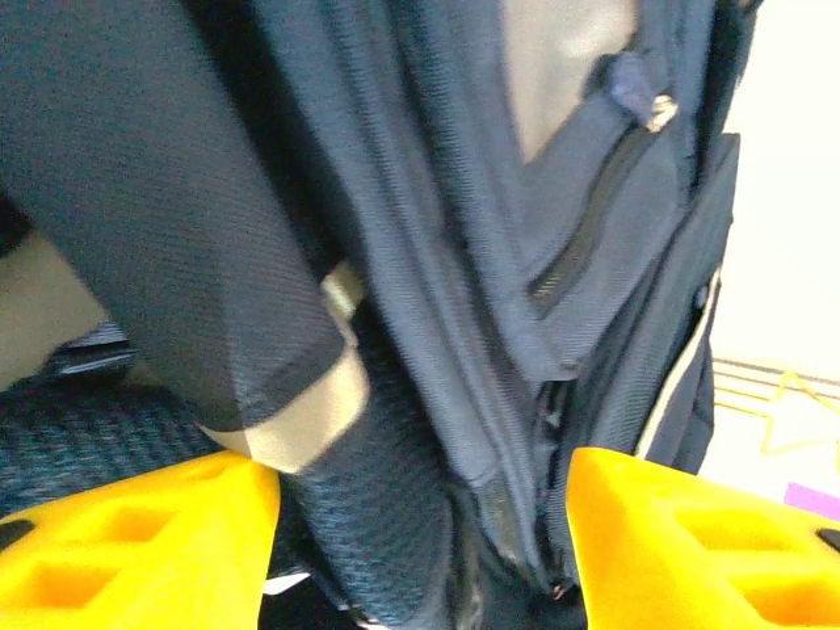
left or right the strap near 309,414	left
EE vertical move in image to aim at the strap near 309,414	up
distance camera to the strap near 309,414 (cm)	8.4
